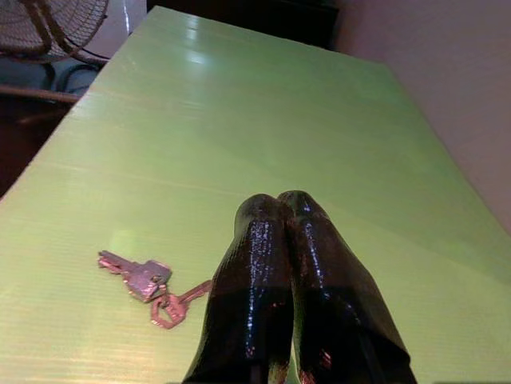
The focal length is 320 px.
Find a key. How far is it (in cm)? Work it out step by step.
Pixel: (146, 279)
Endpoints: (98, 264), (165, 286)
Size in pixels = sqrt((165 - 98)**2 + (286 - 264)**2) = 71 px
Physical size ~ 4.7 cm
Depth = focal length * physical size / size in pixels = 320 * 4.7 / 71 = 21.2 cm
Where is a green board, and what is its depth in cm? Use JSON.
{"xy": [208, 114], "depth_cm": 38.5}
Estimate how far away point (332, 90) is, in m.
0.533
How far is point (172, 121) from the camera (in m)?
0.356
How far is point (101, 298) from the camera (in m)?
0.198
